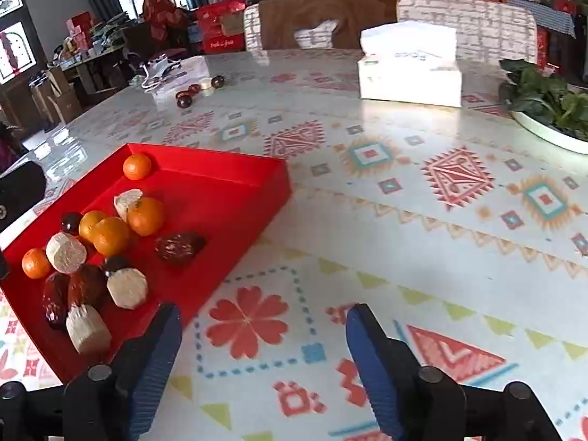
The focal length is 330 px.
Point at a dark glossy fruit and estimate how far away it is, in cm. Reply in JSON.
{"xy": [70, 219], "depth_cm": 30.5}
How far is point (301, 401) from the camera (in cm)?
15.5
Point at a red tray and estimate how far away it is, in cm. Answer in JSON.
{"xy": [221, 195], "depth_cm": 30.5}
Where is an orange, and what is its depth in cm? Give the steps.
Location: (144, 217)
Opposite edges: (133, 230), (160, 202)
Apparent size = sqrt((160 - 133)^2 + (230 - 202)^2) = 39 px
Real size: about 3.4 cm
Distance = focal length * real size / apparent size = 330 * 3.4 / 39 = 28.8 cm
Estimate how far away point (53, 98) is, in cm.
354.2
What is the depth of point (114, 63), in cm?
333.5
